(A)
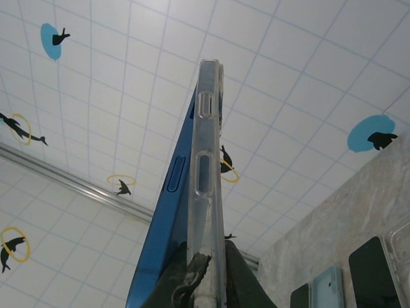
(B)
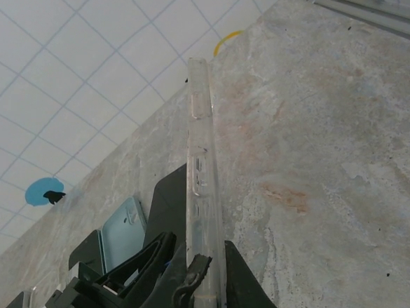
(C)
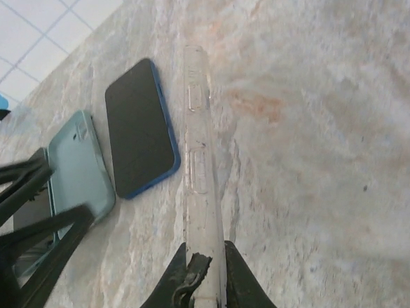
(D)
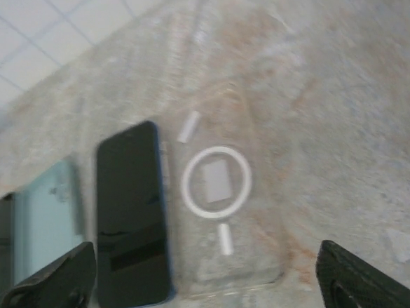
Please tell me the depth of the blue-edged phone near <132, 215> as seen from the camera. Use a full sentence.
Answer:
Along the camera's viewing axis, the blue-edged phone near <132, 215> is 21.6 centimetres out.
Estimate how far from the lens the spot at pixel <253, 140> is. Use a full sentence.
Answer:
The distance from the camera to the spot at pixel <253, 140> is 20.4 centimetres.
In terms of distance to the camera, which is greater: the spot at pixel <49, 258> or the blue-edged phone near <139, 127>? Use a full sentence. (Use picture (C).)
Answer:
Given the spot at pixel <49, 258> and the blue-edged phone near <139, 127>, the farther one from the lens is the blue-edged phone near <139, 127>.
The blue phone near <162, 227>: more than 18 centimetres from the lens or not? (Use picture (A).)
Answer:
No
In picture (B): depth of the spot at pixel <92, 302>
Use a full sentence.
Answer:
The range from the camera to the spot at pixel <92, 302> is 20.3 centimetres.
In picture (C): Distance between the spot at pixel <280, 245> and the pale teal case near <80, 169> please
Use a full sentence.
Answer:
The distance from the spot at pixel <280, 245> to the pale teal case near <80, 169> is 23.2 centimetres.
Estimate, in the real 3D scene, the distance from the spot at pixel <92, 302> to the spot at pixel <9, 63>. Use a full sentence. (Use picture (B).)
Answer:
The real-world distance between the spot at pixel <92, 302> and the spot at pixel <9, 63> is approximately 38.2 centimetres.
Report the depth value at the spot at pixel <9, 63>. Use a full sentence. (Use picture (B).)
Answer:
The camera depth at the spot at pixel <9, 63> is 40.5 centimetres.
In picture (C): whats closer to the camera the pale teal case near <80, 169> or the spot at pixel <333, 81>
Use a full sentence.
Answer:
Of the pale teal case near <80, 169> and the spot at pixel <333, 81>, the one in front from the camera's view is the spot at pixel <333, 81>.
